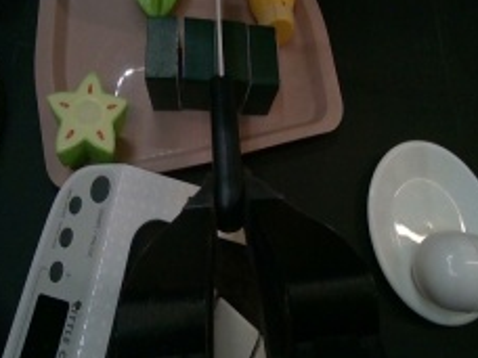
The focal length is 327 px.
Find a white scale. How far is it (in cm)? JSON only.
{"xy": [91, 266], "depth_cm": 18.7}
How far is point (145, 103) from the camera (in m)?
0.254
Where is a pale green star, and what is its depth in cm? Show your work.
Location: (84, 116)
Edges: (60, 125), (124, 114)
Span in pixels = sqrt((124 - 60)**2 + (125 - 114)**2) = 65 px
Actual span ~ 4.0 cm
Depth = focal length * actual span / span in pixels = 327 * 4.0 / 65 = 20.1 cm
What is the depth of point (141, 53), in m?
0.269
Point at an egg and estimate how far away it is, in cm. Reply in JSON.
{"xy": [451, 273], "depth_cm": 19.8}
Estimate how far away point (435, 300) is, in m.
0.207
